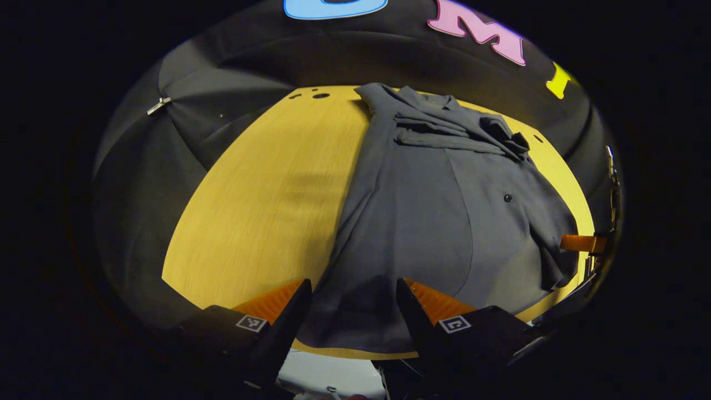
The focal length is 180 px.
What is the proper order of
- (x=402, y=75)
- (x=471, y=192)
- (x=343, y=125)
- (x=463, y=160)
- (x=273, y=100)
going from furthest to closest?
(x=273, y=100) → (x=402, y=75) → (x=343, y=125) → (x=463, y=160) → (x=471, y=192)

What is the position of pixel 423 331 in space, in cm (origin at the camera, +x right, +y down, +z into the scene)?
(4.0, 8.4, 7.2)

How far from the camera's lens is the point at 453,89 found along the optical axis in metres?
0.433

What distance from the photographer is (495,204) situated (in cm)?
20.1

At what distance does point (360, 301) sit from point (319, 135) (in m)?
0.307

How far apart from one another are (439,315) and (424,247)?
4.17 inches

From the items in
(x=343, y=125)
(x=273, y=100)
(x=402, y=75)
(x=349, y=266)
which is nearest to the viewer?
(x=349, y=266)

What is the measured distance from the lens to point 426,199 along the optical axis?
21.4 cm

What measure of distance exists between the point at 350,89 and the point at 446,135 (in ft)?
1.307

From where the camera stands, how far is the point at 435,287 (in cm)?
15.1

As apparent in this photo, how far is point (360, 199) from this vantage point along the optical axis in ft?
0.695

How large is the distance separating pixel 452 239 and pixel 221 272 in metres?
0.286

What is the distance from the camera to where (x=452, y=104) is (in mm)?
382

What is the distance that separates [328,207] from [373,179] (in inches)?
2.87

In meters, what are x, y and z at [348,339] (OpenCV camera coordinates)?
(-0.006, 0.144, 0.121)

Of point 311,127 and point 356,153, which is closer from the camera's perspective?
point 356,153

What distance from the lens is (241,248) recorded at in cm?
18.1

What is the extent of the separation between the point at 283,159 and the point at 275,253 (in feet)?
0.576

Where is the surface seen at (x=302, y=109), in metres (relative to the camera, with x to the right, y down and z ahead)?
(-0.140, -0.285, 0.393)

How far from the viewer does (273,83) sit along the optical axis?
1.513 feet

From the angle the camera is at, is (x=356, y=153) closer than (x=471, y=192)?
No

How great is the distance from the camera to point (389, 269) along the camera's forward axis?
0.166m

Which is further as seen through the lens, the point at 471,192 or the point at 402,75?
the point at 402,75
